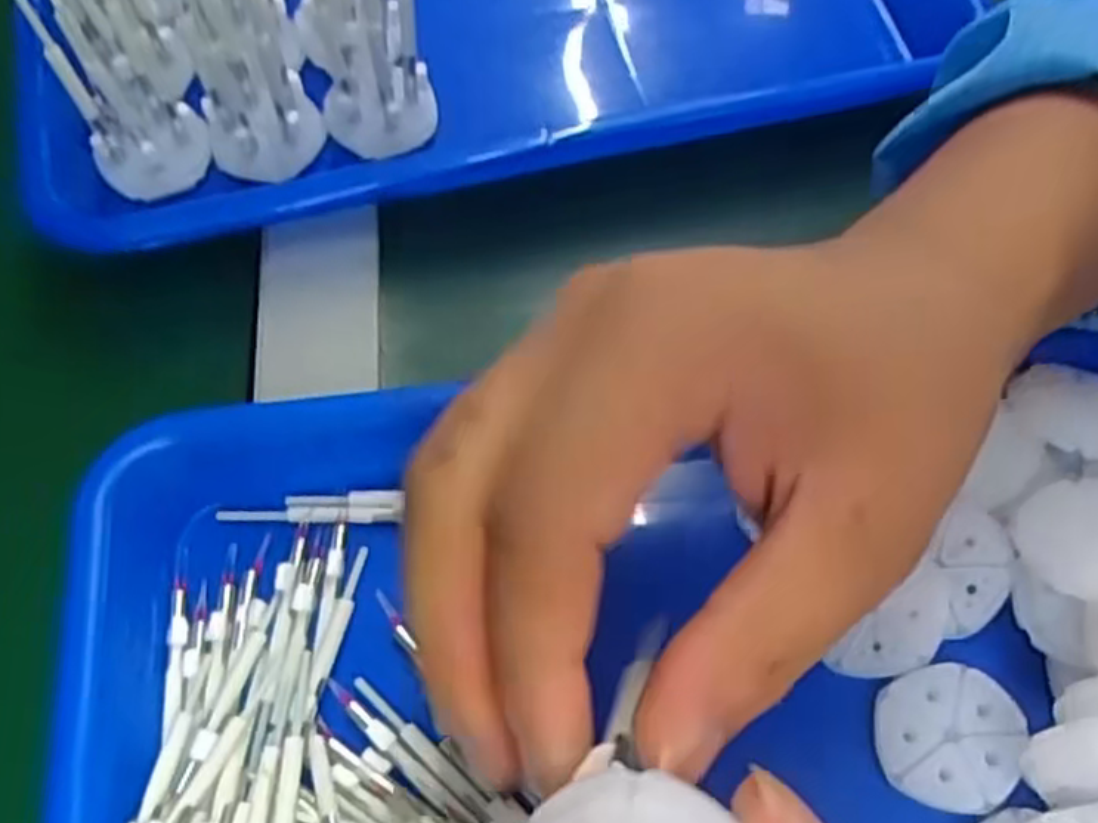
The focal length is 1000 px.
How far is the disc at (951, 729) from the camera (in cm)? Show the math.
Opposite edges: (873, 738), (1029, 738)
True size ~ 4.1 cm
Apparent size = 1029 - 873 = 156 px
Depth = focal length * true size / apparent size = 1000 * 4.1 / 156 = 26.3 cm
